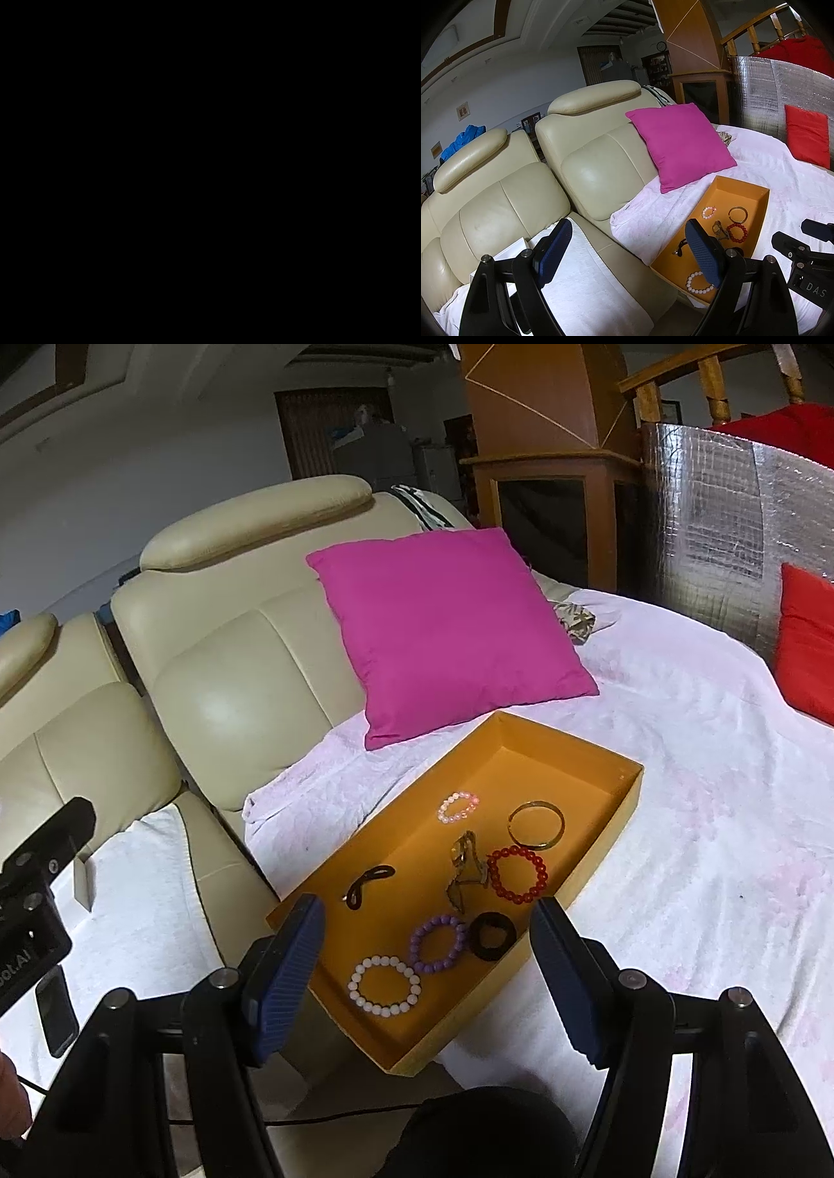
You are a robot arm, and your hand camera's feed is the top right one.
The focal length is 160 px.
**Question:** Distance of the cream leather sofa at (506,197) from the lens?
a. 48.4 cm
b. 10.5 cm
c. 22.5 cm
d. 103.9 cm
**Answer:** a

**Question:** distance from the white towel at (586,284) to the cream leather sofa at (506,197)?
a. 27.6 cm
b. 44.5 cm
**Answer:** b

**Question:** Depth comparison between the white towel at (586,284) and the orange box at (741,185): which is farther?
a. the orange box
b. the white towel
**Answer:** a

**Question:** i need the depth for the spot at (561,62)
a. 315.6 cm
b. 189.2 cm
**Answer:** a

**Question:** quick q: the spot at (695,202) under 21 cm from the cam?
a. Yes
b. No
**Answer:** b

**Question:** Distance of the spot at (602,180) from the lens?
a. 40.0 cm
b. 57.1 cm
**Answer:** b

